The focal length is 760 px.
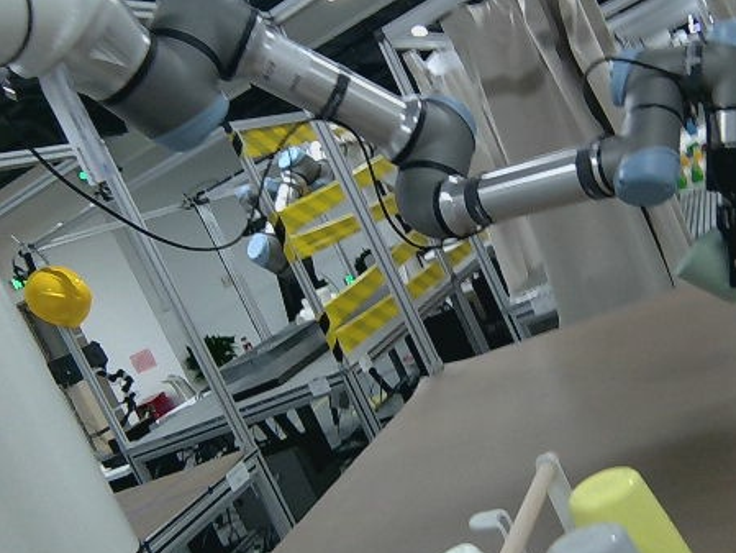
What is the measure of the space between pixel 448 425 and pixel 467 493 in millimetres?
352

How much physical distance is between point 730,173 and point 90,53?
30.39 inches

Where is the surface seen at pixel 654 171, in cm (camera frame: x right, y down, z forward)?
(33.5, -12.3, 86.7)

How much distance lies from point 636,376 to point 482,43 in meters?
1.28

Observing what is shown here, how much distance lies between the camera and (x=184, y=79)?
1015mm

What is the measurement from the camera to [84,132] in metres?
0.93

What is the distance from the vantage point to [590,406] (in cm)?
116.5

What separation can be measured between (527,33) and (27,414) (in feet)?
5.81

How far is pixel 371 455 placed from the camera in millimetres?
1467

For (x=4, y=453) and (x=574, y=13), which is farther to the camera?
(x=574, y=13)

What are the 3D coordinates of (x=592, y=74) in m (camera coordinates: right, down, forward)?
(0.595, -0.535, 1.980)

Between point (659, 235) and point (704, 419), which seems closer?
point (704, 419)

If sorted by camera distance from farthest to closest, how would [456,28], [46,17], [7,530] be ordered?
1. [456,28]
2. [46,17]
3. [7,530]

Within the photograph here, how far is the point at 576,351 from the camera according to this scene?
58.37 inches

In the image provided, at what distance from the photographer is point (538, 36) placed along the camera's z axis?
2039 millimetres

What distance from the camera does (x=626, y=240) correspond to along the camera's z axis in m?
2.10

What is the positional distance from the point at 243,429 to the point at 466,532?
1304 mm

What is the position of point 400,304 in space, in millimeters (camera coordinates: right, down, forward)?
(80, 68, 1845)

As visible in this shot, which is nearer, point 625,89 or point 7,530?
point 7,530

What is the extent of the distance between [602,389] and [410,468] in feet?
1.15

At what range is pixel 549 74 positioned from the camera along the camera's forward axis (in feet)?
6.85

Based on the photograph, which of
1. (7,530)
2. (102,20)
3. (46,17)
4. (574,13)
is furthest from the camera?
(574,13)

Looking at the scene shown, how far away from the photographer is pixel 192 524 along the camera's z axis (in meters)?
1.91
